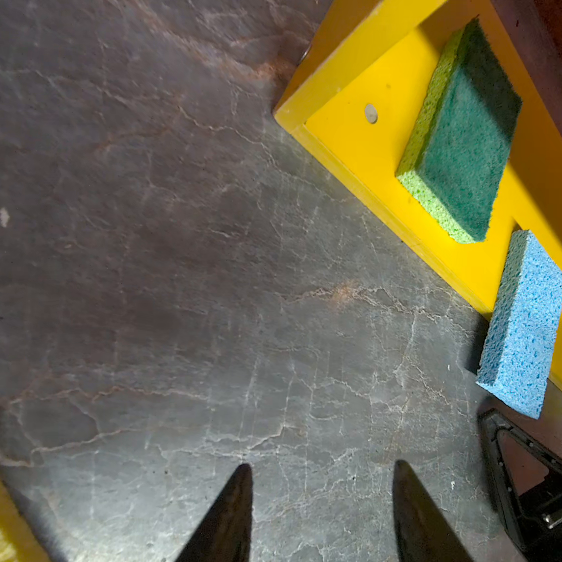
Along whichever side is longest, how long is the grainy green scrub sponge at pixel column 451, row 166? Use a full sentence.
Answer: The longest visible dimension of the grainy green scrub sponge at pixel column 451, row 166 is 4.6 inches.
Tell me the distance between the camera and the blue sponge at pixel column 526, row 315. Use a full sentence.
Answer: The picture puts the blue sponge at pixel column 526, row 315 at a depth of 10.0 inches.
Find the distance between the grainy green scrub sponge at pixel column 451, row 166 and the blue sponge at pixel column 526, row 315. Use a full sentence.
Answer: From the grainy green scrub sponge at pixel column 451, row 166 to the blue sponge at pixel column 526, row 315 it is 5.2 inches.
